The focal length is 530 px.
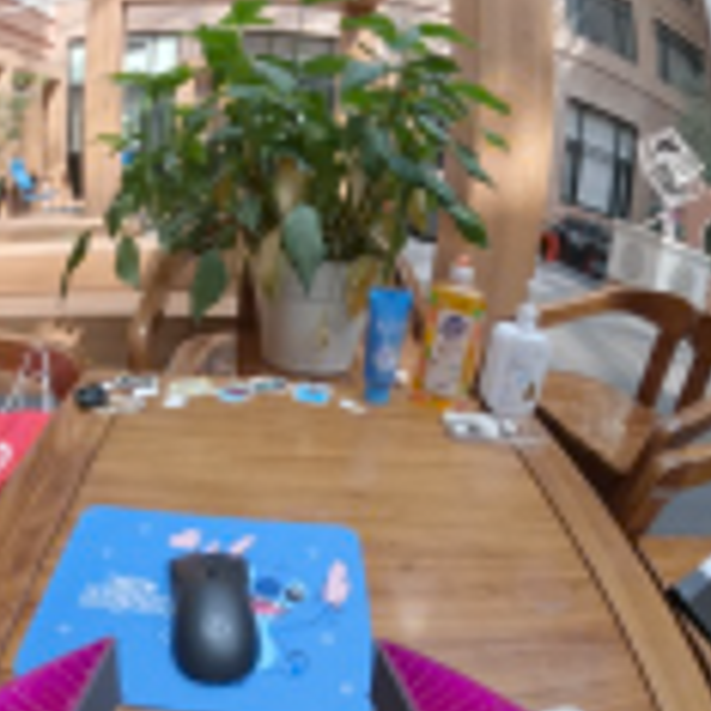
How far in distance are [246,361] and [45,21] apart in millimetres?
7489

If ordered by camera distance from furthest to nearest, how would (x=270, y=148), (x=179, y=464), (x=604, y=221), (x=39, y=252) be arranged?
(x=604, y=221) → (x=39, y=252) → (x=270, y=148) → (x=179, y=464)

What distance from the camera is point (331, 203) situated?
115.6 cm

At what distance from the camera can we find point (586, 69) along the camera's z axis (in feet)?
21.972

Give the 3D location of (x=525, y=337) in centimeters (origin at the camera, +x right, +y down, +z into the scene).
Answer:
(24.6, -3.4, 74.0)

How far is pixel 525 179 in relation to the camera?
5.748ft

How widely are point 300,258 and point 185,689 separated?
29.94 inches

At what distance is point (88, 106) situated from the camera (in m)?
3.979

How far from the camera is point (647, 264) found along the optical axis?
5238mm

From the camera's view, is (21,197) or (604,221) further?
(604,221)

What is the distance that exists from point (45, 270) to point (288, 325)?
1.444 meters

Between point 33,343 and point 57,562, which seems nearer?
point 57,562

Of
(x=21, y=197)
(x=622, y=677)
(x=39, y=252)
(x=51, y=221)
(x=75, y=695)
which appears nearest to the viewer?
(x=75, y=695)

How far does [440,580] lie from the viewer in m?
0.434

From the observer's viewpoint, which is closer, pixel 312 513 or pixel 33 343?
pixel 312 513

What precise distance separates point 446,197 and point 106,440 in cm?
72.7

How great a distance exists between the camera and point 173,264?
48.62 inches

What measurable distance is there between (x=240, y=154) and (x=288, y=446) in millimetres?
681

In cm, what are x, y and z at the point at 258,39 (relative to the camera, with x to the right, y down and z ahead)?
(-99.5, -423.6, 601.6)

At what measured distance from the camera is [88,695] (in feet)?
0.314

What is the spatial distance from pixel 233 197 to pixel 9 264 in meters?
1.528

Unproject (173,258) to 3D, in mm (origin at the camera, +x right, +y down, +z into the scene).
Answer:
(-430, -249, 1232)

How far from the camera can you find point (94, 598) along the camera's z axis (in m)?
0.338
